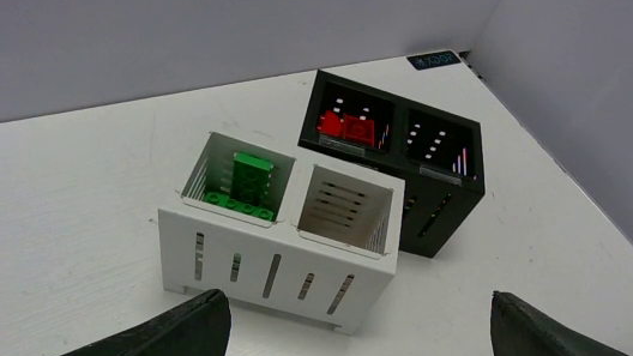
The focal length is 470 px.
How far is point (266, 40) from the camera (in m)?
0.60
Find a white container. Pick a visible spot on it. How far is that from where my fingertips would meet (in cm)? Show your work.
Where the fingertips would meet: at (357, 302), depth ~ 14.9 cm
White container: at (320, 263), depth ~ 38.0 cm
Forward = object depth - fingertip depth = 38.0 - 14.9 = 23.1 cm
Right of the fingertips ~ -3.8 cm
Down from the fingertips ~ -0.5 cm
Distance = sqrt(forward**2 + right**2 + down**2) = sqrt(23.1**2 + (-3.8)**2 + (-0.5)**2) = 23.4 cm
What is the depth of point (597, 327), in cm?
59.8
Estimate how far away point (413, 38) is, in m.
0.76
